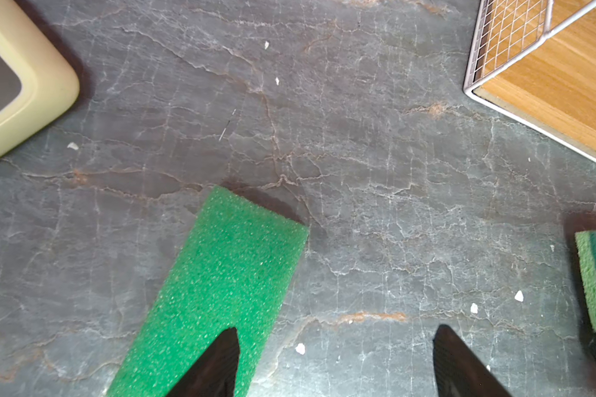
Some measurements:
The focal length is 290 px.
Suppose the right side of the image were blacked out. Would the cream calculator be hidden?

No

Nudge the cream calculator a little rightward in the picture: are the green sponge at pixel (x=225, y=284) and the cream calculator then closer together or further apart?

Closer together

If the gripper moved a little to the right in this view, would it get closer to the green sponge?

No

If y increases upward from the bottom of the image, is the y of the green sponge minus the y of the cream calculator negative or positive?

Negative

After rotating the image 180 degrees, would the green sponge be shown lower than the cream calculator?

No

